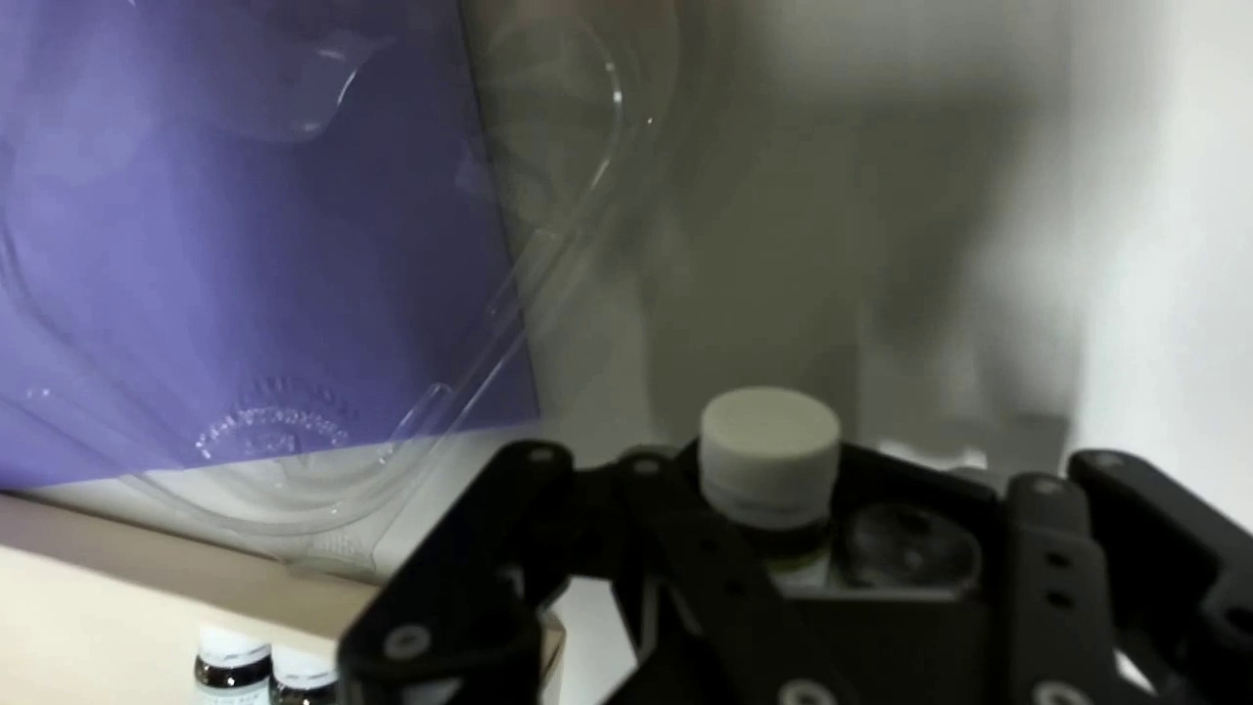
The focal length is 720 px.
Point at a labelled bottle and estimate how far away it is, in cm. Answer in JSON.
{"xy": [767, 427], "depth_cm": 12.9}
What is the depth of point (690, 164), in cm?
16.2
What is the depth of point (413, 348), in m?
0.187
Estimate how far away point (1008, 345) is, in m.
0.156
